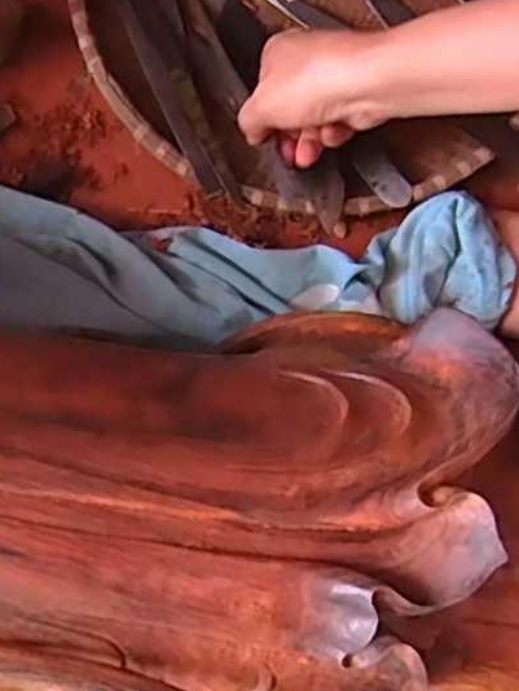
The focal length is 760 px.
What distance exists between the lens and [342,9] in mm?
516

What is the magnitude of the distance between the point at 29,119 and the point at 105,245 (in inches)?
4.73

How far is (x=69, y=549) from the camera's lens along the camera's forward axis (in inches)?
10.75

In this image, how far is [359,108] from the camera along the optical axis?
389 mm

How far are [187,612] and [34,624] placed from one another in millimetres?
53

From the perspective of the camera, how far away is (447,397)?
0.324 meters

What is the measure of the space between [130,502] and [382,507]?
92 millimetres

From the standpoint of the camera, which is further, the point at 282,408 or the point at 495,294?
the point at 495,294

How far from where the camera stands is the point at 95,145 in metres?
0.513

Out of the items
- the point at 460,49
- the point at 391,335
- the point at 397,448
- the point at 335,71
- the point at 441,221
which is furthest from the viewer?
the point at 441,221

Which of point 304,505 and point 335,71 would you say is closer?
point 304,505

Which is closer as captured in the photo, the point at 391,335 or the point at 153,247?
the point at 391,335

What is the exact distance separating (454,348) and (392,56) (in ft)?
0.467

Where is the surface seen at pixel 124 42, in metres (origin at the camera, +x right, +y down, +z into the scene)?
(-0.091, -0.206, 0.501)

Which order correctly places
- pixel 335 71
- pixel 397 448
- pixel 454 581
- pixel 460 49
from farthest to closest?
1. pixel 335 71
2. pixel 460 49
3. pixel 397 448
4. pixel 454 581

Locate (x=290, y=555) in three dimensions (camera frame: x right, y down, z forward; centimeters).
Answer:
(1.1, 7.6, 28.4)

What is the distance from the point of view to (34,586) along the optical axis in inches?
10.66

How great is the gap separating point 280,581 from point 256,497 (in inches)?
1.21

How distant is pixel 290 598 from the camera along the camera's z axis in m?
0.278

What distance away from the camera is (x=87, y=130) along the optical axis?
1.680 ft

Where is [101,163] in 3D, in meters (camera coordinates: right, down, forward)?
(-0.108, -0.125, 0.514)

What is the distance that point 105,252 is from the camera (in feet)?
1.548

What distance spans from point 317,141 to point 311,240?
8.2cm
